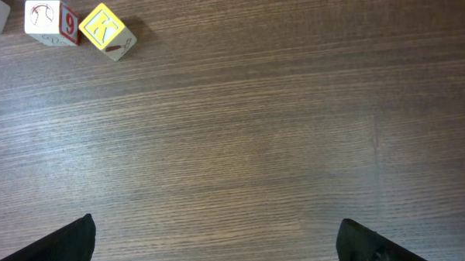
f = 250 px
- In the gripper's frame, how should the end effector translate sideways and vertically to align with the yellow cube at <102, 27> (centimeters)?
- 9.7 centimeters left, then 6.9 centimeters up
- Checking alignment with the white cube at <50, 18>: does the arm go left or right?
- left
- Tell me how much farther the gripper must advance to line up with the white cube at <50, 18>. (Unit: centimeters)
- 16.4 centimeters
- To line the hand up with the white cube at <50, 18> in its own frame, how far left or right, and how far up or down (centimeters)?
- 14.3 centimeters left, then 7.6 centimeters up
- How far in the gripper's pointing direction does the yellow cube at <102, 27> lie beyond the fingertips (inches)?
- 6.3 inches
